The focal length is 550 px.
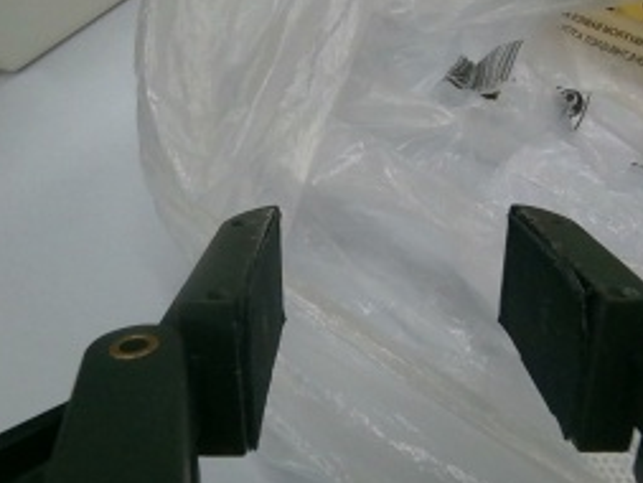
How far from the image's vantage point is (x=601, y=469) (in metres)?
0.14

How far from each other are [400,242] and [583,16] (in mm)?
120

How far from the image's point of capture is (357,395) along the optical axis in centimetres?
16.5

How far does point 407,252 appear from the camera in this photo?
18.9 centimetres

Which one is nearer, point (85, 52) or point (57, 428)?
point (57, 428)

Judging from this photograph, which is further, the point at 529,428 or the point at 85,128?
the point at 85,128

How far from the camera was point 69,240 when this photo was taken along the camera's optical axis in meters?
0.23

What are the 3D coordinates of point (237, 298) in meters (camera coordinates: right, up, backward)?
(-0.011, -0.008, -0.074)

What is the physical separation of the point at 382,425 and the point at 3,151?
0.22 meters

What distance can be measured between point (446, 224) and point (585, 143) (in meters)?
0.06

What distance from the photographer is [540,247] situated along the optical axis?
0.09m

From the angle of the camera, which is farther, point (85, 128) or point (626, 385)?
point (85, 128)

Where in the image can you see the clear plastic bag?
[435, 120]

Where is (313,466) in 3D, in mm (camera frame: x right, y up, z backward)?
(-2, -64, -160)

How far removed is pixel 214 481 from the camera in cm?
16.4

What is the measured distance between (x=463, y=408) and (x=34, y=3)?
273 millimetres

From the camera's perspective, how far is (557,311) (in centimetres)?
8.1

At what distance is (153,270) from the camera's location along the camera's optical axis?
0.688ft
